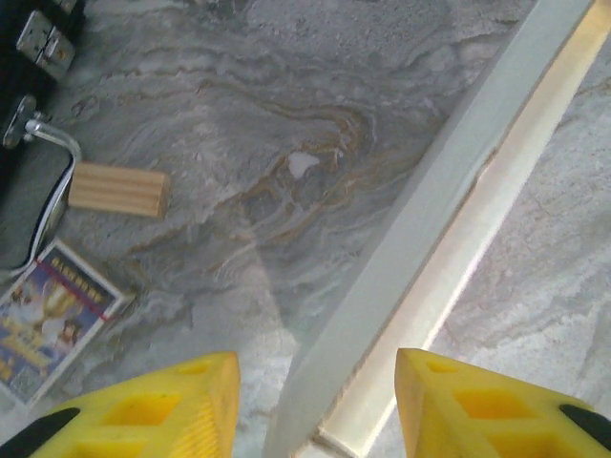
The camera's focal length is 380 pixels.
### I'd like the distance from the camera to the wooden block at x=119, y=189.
~24.6 cm.

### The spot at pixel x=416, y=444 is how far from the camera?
~7.5 cm.

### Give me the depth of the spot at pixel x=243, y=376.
~24.8 cm.

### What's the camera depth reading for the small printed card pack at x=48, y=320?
~23.0 cm.

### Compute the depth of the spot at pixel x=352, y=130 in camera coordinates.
~27.1 cm.

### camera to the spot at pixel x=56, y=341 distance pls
~22.9 cm.

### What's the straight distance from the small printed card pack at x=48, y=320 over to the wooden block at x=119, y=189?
~9.2 cm.

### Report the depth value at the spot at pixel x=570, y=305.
~26.1 cm.

